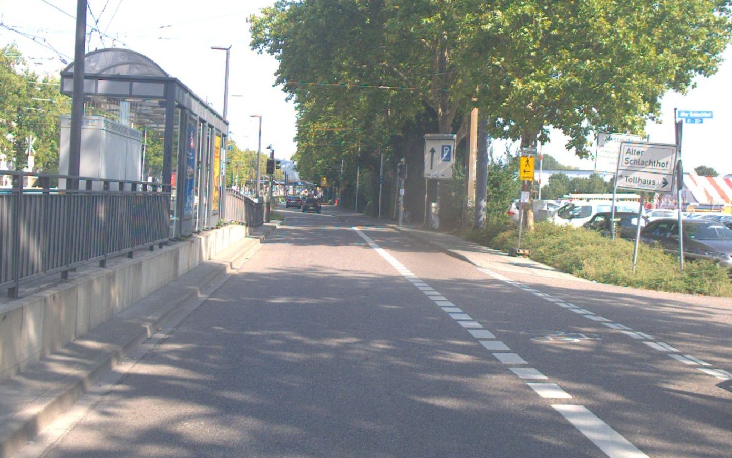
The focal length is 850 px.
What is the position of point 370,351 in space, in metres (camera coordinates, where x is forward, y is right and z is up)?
(8.17, 0.05, -1.11)

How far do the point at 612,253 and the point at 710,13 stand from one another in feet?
32.1

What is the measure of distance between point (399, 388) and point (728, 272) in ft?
51.2

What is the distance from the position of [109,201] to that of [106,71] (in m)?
4.73

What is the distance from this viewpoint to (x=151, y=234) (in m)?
11.9

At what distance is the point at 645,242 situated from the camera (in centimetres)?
2080

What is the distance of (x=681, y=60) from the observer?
24206mm

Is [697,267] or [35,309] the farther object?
[697,267]

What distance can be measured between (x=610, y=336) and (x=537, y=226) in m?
17.0

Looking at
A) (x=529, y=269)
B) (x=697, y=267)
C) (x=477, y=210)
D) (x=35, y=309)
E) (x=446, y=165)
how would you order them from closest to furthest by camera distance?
1. (x=35, y=309)
2. (x=697, y=267)
3. (x=529, y=269)
4. (x=477, y=210)
5. (x=446, y=165)

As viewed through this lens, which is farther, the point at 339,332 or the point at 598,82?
the point at 598,82

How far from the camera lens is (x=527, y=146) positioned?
78.3 feet

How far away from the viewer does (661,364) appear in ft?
26.0

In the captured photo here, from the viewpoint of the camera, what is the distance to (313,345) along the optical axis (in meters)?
8.26

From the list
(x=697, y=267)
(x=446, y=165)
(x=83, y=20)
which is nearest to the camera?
(x=83, y=20)

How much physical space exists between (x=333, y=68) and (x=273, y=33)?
18.0 ft

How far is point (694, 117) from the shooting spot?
18315 mm

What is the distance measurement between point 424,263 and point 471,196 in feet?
57.5

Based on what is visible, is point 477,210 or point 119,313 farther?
point 477,210

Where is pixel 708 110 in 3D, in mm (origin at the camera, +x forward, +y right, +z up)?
(18249, 7281, 2409)

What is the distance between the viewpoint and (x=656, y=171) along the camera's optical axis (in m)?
17.8

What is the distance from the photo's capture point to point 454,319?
10291 mm

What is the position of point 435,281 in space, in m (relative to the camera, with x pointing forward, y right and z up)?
(15.03, 1.22, -0.87)
